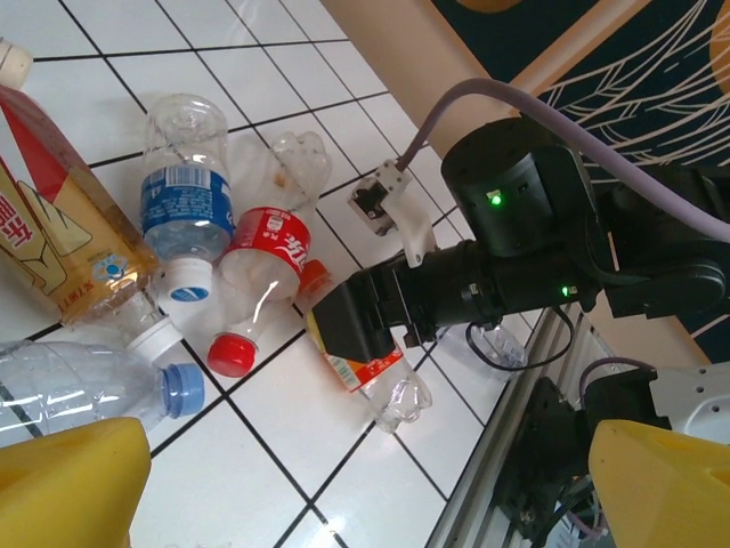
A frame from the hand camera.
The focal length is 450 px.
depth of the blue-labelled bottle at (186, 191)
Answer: Roughly 31 cm from the viewpoint.
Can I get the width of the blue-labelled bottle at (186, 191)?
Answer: About 6 cm.
